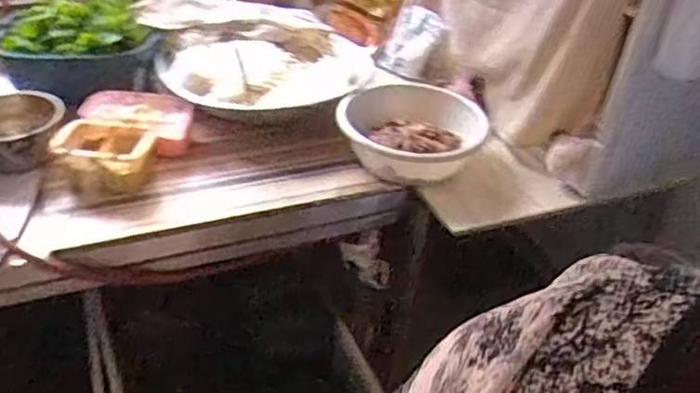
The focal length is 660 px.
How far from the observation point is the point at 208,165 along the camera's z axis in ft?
3.675

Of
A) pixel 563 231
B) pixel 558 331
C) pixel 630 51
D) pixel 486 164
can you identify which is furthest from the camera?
pixel 563 231

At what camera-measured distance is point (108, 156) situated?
1010 mm

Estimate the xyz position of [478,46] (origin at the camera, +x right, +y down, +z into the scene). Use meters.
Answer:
(0.249, -0.291, 1.273)

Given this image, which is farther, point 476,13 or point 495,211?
point 476,13

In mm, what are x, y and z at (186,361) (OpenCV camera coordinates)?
(-306, 308, 1225)

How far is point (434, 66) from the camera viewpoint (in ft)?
4.398

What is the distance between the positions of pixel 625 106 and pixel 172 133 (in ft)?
2.483

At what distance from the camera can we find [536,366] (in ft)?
0.725

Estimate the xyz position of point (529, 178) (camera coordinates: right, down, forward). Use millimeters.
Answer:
(301, -30, 1101)

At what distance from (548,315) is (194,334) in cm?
108.0

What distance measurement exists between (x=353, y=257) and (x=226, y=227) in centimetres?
28.8

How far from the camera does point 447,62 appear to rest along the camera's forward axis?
1316mm

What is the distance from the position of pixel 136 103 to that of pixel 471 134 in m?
0.585

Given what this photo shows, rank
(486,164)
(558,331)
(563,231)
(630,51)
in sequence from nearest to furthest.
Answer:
(558,331)
(630,51)
(486,164)
(563,231)

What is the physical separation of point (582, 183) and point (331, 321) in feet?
1.728

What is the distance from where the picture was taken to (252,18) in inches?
52.45

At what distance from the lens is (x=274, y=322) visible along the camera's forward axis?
1247 millimetres

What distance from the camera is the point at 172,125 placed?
1.169 m

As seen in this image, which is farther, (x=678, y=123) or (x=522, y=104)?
(x=522, y=104)

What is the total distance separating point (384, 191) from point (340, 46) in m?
0.397

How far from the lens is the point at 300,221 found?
1.079 metres

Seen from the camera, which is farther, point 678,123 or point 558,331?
point 678,123
